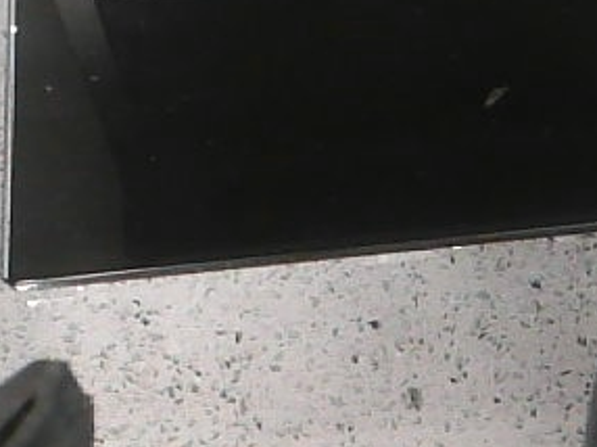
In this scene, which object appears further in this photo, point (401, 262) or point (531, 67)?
point (531, 67)

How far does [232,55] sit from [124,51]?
34 millimetres

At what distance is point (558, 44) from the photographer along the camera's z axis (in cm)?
32.2

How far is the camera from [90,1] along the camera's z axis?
1.101 feet

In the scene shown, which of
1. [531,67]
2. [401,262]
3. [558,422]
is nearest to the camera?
[558,422]

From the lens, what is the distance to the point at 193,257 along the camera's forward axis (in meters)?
0.30

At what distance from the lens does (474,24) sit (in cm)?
32.6

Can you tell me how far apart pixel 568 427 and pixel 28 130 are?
180 mm

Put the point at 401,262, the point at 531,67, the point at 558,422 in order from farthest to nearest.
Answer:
the point at 531,67 > the point at 401,262 > the point at 558,422

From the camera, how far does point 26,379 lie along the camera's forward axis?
0.11m

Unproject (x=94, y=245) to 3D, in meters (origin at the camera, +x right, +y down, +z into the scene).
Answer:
(-0.058, 0.006, 0.299)

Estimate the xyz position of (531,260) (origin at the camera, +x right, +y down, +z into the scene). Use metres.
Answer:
(0.068, 0.011, 0.297)

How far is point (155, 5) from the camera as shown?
0.33 meters

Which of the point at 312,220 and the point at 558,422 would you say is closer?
the point at 558,422

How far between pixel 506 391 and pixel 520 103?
3.56 inches

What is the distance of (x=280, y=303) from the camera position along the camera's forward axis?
0.29 meters

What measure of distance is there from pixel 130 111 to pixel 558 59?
0.13 metres

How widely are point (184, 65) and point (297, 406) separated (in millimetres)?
113

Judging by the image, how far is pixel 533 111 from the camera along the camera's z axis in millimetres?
312

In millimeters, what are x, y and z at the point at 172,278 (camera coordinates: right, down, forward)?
(-36, 16, 297)

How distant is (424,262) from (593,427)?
17.9 cm

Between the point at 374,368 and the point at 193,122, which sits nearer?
the point at 374,368

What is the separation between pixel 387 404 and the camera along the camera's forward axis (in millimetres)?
280
